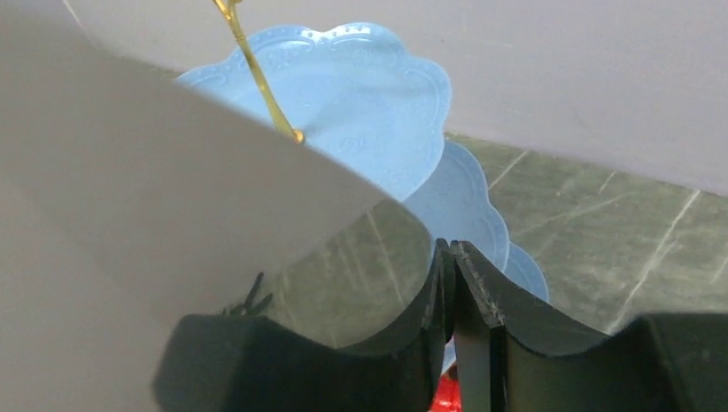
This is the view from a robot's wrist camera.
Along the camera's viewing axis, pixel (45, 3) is 69cm out.
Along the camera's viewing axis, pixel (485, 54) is 42cm out.
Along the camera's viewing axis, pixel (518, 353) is 7cm out.
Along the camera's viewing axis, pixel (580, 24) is 36cm out.
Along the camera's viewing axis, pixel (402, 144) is 22cm out.
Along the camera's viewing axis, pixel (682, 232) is 38cm out.
